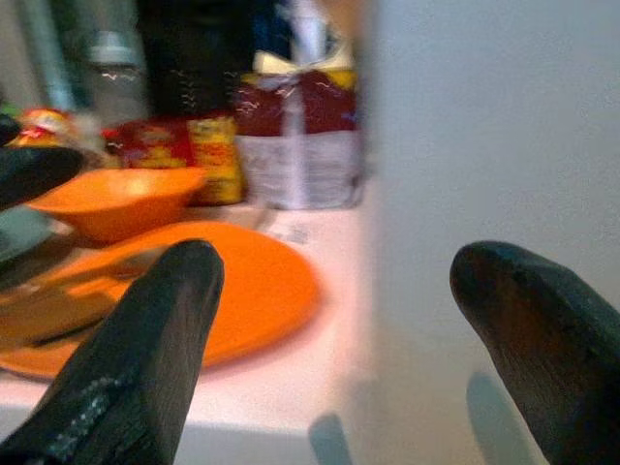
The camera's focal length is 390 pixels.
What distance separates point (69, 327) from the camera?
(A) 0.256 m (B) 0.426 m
A
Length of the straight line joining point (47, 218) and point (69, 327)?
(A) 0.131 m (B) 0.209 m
B
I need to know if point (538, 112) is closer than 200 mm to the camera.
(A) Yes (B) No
A
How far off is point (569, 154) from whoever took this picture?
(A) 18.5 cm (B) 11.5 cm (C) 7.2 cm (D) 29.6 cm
B
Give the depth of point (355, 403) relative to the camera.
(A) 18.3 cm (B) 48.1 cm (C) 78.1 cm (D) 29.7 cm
A
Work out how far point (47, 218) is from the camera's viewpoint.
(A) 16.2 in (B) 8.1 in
A
